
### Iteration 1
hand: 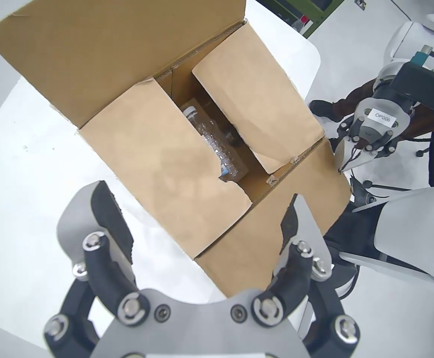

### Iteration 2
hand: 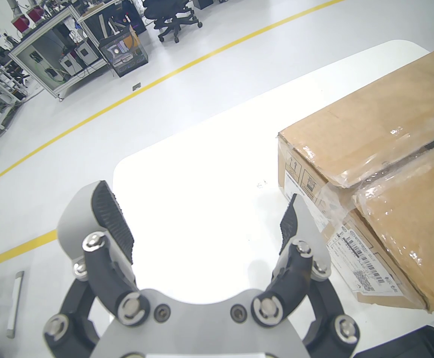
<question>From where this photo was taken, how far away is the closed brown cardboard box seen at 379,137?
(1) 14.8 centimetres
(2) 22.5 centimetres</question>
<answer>2</answer>
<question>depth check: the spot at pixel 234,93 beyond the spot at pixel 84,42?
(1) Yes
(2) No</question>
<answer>2</answer>
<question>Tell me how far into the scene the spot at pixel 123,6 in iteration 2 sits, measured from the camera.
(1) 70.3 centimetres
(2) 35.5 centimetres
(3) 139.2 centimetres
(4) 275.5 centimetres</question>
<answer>4</answer>
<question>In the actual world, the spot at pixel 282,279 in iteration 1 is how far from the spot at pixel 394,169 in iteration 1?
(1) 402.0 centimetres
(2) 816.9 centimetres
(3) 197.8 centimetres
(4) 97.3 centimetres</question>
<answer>3</answer>
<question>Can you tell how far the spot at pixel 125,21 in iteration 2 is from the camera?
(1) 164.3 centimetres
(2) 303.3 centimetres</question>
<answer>2</answer>
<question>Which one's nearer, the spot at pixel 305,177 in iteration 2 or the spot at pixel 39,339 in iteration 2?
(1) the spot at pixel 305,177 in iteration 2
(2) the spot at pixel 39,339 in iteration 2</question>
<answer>1</answer>
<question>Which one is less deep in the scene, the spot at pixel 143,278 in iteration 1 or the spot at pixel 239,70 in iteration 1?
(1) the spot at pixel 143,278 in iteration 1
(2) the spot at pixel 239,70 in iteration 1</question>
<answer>2</answer>
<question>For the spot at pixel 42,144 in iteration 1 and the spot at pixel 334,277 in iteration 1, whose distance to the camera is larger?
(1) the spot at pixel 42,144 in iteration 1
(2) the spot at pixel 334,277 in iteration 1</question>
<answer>2</answer>
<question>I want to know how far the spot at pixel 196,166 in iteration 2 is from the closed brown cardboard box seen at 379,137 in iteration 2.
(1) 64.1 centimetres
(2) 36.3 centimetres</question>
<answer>2</answer>
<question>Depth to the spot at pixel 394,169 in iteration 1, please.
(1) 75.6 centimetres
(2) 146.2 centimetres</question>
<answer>2</answer>
